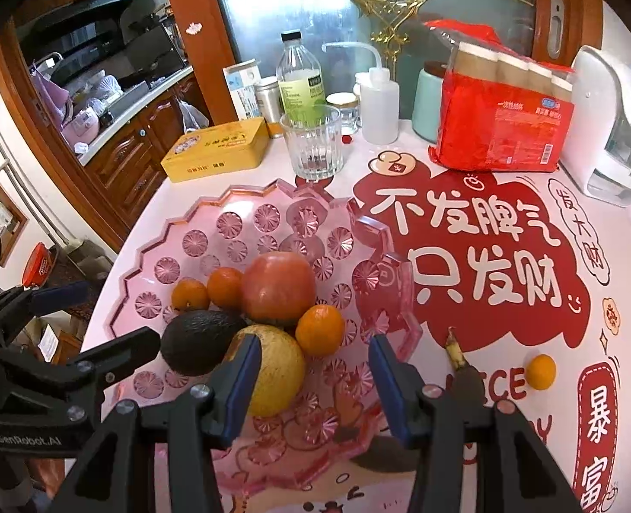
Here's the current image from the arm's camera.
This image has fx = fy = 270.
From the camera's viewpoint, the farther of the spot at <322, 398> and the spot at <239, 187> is the spot at <239, 187>.
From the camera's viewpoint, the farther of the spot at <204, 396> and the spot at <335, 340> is the spot at <335, 340>.
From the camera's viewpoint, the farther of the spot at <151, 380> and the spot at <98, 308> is the spot at <98, 308>.
